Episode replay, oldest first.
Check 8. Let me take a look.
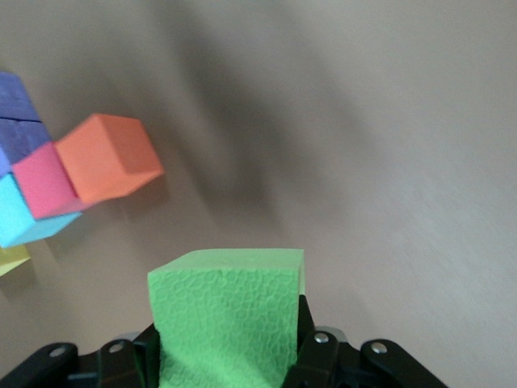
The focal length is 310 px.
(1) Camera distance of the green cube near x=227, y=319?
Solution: 0.116 metres, roughly.
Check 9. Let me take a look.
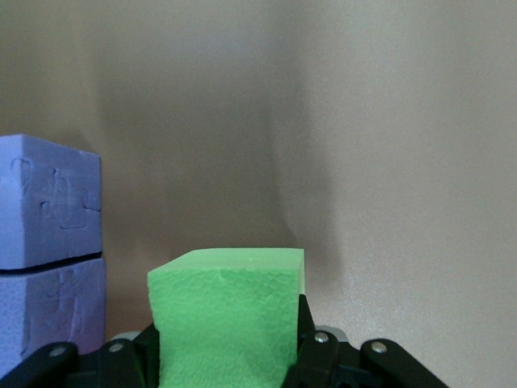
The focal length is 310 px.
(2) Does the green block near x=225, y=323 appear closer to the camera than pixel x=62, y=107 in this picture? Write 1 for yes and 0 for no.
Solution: 1
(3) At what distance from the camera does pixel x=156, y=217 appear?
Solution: Its depth is about 0.196 metres.
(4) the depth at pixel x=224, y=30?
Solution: That's 0.200 metres.
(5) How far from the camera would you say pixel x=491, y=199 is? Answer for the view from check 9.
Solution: Approximately 0.176 metres.
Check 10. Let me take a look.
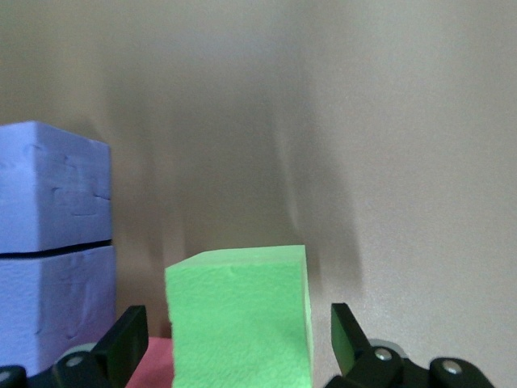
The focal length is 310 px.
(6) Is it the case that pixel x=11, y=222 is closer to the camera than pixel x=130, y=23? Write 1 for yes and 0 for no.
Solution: 1
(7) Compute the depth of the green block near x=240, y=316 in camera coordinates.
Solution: Looks like 0.129 metres.
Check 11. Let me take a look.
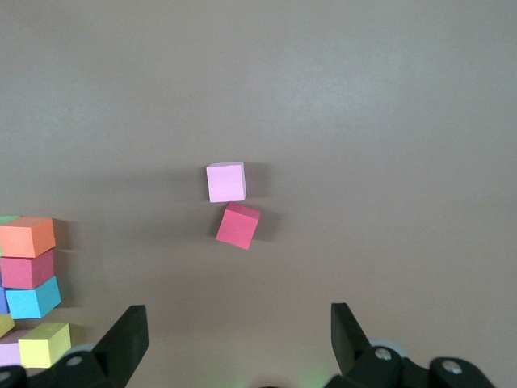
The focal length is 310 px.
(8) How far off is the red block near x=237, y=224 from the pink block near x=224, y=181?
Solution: Roughly 0.080 metres.
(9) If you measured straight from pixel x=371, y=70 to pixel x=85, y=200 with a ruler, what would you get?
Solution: roughly 0.585 metres
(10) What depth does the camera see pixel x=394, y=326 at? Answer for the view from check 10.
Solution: About 0.178 metres from the camera.
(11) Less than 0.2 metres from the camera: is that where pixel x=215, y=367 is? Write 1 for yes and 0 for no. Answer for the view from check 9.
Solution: 1
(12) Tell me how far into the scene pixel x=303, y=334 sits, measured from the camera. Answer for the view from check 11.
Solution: Around 0.652 metres.
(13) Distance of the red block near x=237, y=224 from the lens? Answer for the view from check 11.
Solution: 0.547 metres, roughly.
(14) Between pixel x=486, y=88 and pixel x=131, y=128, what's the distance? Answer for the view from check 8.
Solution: 0.313 metres
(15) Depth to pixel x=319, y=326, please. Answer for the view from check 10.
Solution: I'd say 0.183 metres.
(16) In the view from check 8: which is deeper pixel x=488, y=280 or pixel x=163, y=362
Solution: Pixel x=488, y=280 is more distant.
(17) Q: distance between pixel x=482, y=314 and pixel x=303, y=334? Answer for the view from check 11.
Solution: Around 0.361 metres.
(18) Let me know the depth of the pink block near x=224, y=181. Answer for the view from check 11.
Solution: Around 0.525 metres.
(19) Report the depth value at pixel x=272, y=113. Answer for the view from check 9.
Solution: Maybe 0.193 metres.
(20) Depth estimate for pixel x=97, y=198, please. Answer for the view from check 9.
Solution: 0.196 metres.
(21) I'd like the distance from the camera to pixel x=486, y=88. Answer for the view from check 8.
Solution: 0.241 metres from the camera.
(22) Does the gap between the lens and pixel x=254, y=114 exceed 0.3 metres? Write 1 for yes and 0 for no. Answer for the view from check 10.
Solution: 0
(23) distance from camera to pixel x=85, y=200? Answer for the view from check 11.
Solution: Its depth is about 0.610 metres.
